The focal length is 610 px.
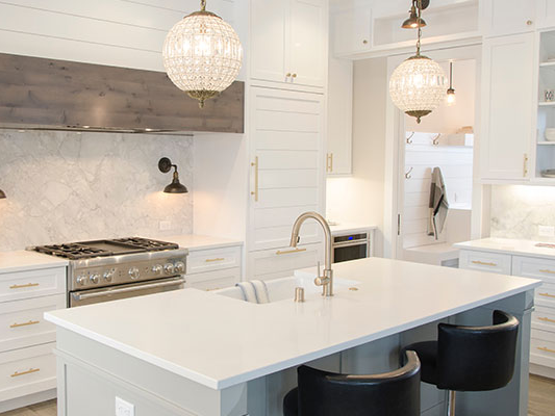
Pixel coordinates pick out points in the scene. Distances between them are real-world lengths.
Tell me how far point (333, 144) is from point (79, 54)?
2775 millimetres

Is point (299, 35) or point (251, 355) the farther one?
point (299, 35)

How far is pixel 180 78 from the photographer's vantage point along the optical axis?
2.50 m

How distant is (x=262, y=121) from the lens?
4794 millimetres

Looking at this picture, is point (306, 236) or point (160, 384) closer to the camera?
point (160, 384)

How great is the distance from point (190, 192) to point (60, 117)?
64.5 inches

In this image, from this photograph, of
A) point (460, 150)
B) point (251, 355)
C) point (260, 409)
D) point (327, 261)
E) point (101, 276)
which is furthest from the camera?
point (460, 150)

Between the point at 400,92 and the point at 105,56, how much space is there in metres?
2.02

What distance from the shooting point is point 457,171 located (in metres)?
7.57

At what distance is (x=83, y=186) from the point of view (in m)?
4.32

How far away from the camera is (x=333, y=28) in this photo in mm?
5886

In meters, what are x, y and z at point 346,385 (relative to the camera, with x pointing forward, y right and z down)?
(1.95, 0.22, 0.56)

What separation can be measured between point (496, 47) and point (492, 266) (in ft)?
5.49

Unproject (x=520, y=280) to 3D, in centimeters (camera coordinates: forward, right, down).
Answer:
(331, 127, 38)

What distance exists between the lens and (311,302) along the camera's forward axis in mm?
2654

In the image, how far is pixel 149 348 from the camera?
1928 millimetres

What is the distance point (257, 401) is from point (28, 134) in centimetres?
268

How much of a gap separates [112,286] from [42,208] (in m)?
0.79

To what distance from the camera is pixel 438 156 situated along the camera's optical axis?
7157 millimetres

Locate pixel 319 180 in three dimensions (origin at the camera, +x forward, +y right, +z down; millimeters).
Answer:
(5280, 353, -237)

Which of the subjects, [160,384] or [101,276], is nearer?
[160,384]

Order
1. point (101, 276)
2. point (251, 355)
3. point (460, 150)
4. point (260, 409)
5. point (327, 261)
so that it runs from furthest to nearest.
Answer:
point (460, 150), point (101, 276), point (327, 261), point (260, 409), point (251, 355)

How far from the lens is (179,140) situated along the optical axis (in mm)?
4957
